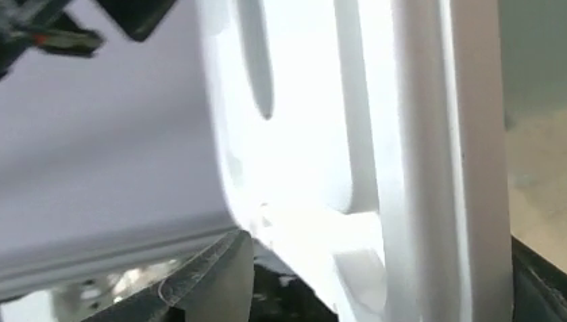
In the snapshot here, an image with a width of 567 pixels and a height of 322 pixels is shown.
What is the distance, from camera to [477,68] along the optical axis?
9.8cm

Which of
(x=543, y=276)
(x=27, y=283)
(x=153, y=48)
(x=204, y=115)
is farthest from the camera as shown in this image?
(x=27, y=283)

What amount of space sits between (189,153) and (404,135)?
729 millimetres

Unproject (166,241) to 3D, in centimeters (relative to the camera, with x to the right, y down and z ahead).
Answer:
(-17.6, 12.5, 94.0)

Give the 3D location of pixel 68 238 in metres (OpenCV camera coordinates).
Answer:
(-0.298, 0.110, 0.874)

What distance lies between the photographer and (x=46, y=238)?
85.8 centimetres

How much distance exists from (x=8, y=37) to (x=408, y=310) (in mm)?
240

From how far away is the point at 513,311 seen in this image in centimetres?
10.7

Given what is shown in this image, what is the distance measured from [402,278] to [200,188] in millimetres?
786

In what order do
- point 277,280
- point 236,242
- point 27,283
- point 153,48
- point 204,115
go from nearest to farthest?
point 236,242
point 277,280
point 153,48
point 204,115
point 27,283

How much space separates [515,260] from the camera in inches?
4.32

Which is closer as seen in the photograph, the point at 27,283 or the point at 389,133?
the point at 389,133

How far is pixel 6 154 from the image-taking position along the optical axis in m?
0.72

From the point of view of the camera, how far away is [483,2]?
0.317 ft

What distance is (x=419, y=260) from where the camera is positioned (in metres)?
0.11

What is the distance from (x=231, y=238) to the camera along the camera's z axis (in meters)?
0.13

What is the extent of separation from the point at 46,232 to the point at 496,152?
829mm

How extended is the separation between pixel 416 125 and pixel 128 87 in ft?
2.09

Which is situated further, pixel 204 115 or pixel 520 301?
pixel 204 115

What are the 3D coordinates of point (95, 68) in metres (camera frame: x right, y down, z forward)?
(-0.199, -0.099, 0.670)

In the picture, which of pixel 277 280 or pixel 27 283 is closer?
pixel 277 280

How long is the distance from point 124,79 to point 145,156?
13.3cm

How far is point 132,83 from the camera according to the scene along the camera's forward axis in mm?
702
